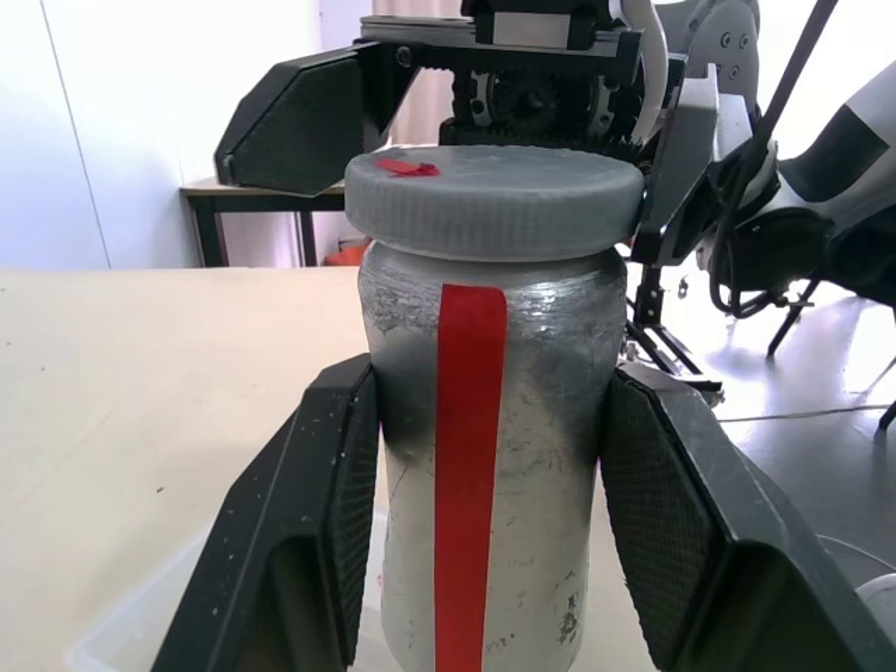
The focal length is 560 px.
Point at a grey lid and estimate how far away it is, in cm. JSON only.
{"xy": [501, 203], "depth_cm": 6.9}
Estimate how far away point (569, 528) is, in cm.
9.4
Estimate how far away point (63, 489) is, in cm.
33.3
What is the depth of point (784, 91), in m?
0.237
